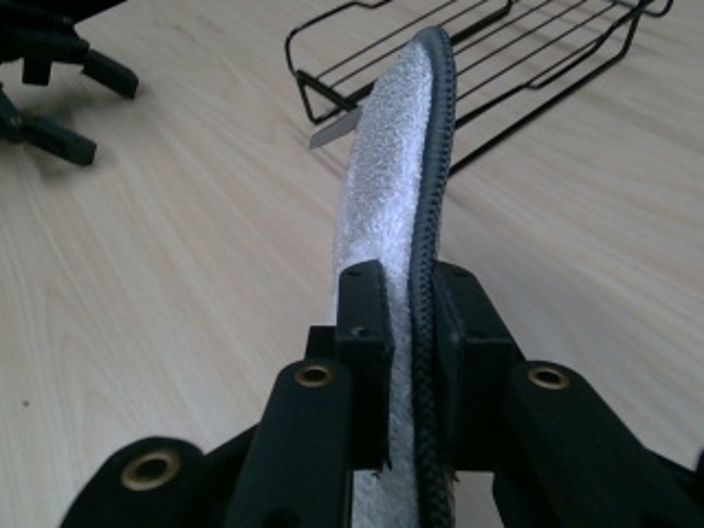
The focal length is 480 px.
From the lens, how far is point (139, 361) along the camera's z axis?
0.800 ft

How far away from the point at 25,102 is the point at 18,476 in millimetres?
351

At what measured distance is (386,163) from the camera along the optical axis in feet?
0.405

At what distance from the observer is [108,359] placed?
24.8 cm

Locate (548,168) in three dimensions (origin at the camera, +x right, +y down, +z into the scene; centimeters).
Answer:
(11.4, -5.5, 27.5)

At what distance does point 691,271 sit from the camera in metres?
0.221

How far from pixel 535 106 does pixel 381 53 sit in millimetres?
134

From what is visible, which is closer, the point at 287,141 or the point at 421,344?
the point at 421,344

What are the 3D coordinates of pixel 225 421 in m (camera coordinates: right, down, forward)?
(-0.057, 0.071, 0.217)

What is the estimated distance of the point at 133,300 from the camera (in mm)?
269

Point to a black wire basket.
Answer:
[504,56]

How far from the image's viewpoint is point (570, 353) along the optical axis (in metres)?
0.208

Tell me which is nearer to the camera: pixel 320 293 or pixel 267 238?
pixel 320 293

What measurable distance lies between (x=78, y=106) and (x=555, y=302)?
40.8cm

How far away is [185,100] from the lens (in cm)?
38.5

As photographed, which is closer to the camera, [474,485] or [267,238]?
[474,485]

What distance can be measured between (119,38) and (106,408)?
0.400 metres

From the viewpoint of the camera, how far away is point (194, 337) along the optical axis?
0.247 metres
